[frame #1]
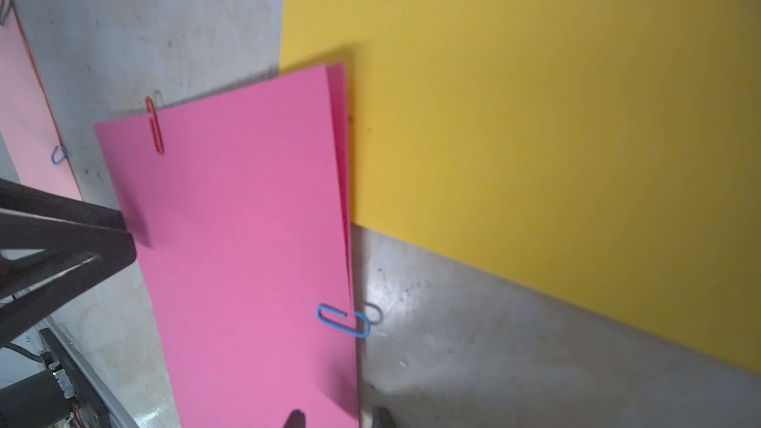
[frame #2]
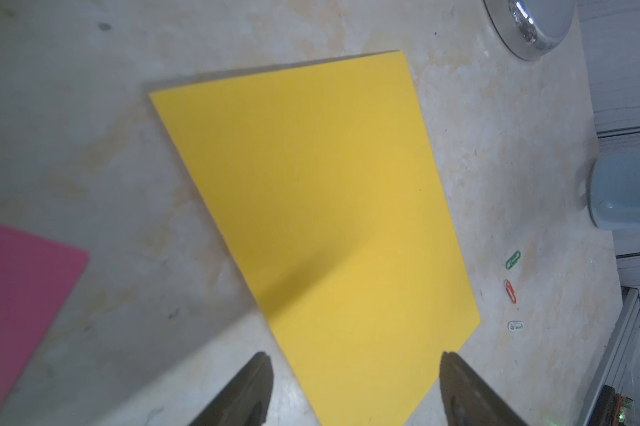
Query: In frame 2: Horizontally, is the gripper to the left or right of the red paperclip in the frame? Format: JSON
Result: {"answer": "left"}
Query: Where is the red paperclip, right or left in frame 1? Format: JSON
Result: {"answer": "left"}
